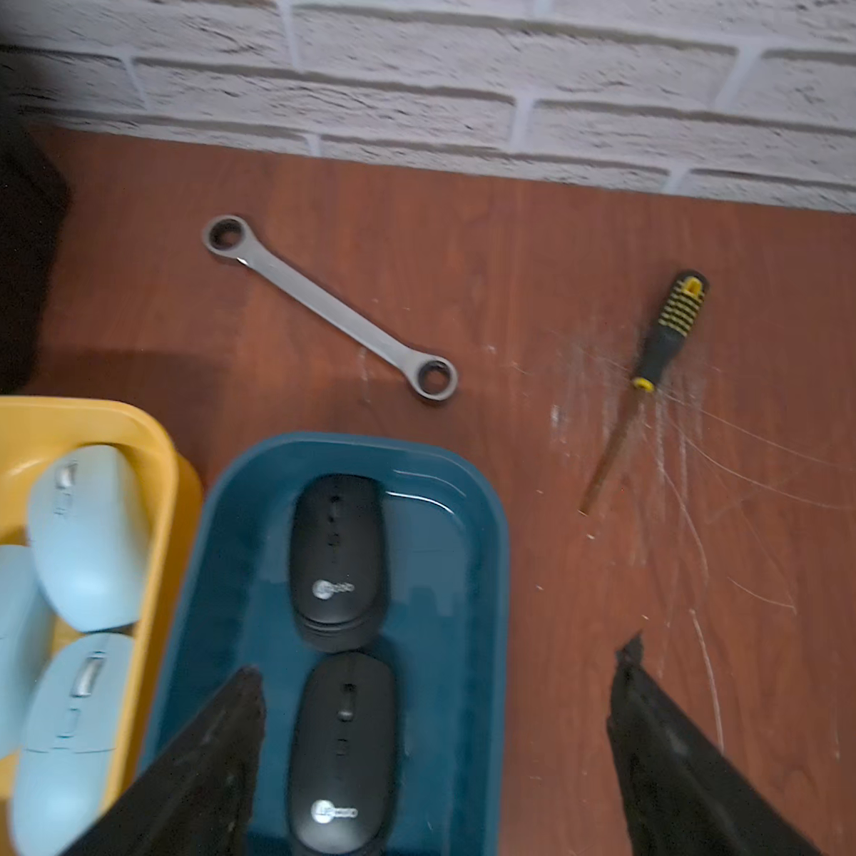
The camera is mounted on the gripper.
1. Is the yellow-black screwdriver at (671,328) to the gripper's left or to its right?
Relative to the gripper, the yellow-black screwdriver is on the right.
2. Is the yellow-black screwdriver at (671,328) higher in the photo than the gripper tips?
Yes.
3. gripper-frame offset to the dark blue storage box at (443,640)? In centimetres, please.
Measured from the fingertips in the gripper's frame, the dark blue storage box at (443,640) lies 0.6 centimetres left, 15.5 centimetres down and 14.7 centimetres forward.
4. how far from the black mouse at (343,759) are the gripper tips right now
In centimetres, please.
The black mouse at (343,759) lies roughly 19.8 centimetres from the fingertips.
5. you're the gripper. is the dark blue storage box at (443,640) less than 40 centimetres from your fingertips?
yes
